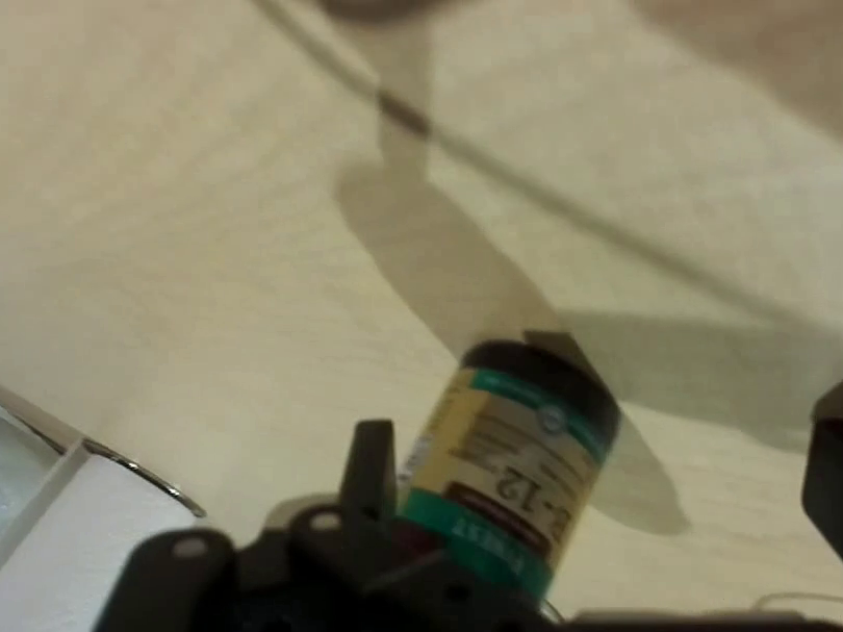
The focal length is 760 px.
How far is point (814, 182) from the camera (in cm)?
12.1
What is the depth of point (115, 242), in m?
0.282
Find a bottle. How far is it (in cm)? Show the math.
Position in the image: (509, 466)
Endpoints: (430, 416), (589, 494)
Span in the image = √((589 - 430)² + (494 - 416)²) = 177 px
Physical span ≈ 4.3 cm
Distance = focal length · physical span / span in the image = 760 · 4.3 / 177 = 18.5 cm
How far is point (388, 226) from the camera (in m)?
0.187
